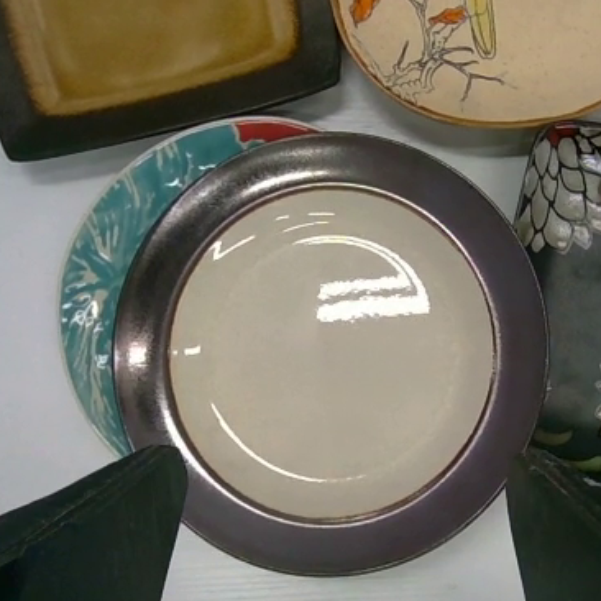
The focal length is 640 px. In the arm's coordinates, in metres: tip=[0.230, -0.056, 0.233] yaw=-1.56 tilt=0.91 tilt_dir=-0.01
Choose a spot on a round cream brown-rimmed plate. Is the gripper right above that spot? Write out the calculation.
Round cream brown-rimmed plate: pixel (468, 53)
Where the gripper would land: (346, 432)
Offset right in the picture ~ 0.068 m
Offset up in the picture ~ 0.213 m
Picture right, in the arm's axes = (cos(yaw), sin(yaw)) = (cos(-1.56), sin(-1.56)) = (0.011, -1.000)
Picture up, in the arm's axes = (-sin(yaw), cos(yaw)) = (1.000, 0.011)
Move = offset right * picture right + offset up * picture up = 0.068 * (0.011, -1.000) + 0.213 * (1.000, 0.011) = (0.214, -0.066) m
New position = tip + move = (0.230, -0.056) + (0.214, -0.066) = (0.444, -0.122) m
Length of the move = sqrt(0.214**2 + (-0.066)**2) = 0.224 m
Lined up (within 0.02 m)? 0.224 >= 0.02, so no
